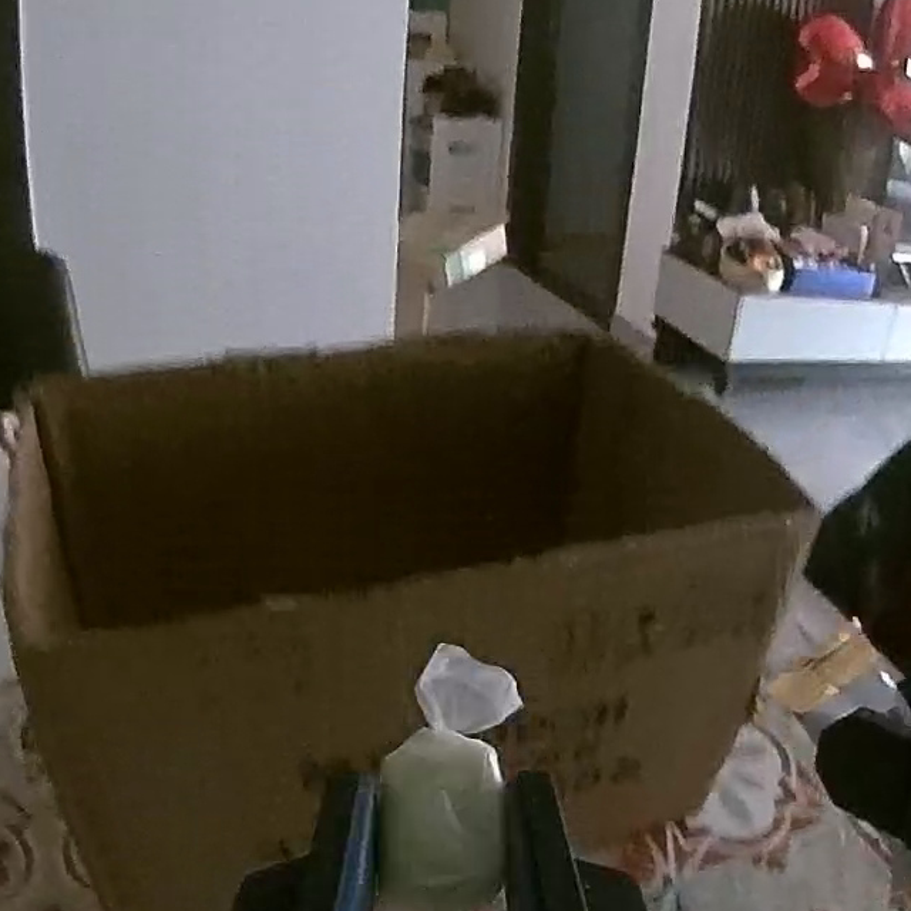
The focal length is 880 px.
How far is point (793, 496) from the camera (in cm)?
25.7
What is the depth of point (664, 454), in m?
0.32
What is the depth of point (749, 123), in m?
2.22
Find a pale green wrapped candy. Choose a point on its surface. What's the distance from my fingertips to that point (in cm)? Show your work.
Where the fingertips would meet: at (437, 805), depth ≈ 13.1 cm
Pale green wrapped candy: at (443, 827), depth ≈ 11.7 cm
Forward = object depth - fingertip depth = 11.7 - 13.1 = -1.4 cm
Right of the fingertips ≈ 0.1 cm
Down from the fingertips ≈ 0.0 cm
Straight-line distance = √(forward² + right² + down²) = √((-1.4)² + 0.1² + 0.0²) = 1.4 cm
